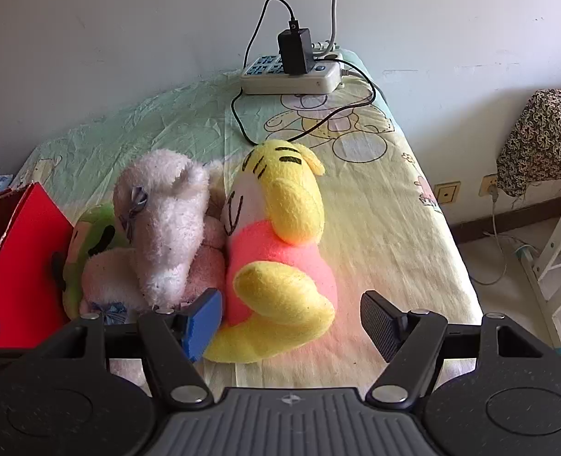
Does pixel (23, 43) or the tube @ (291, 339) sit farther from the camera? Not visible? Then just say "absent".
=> absent
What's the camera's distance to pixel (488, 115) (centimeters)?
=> 72.3cm
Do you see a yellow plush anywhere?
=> Yes
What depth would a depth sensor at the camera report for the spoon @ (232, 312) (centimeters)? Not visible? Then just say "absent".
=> absent
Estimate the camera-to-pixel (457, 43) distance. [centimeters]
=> 58.7cm
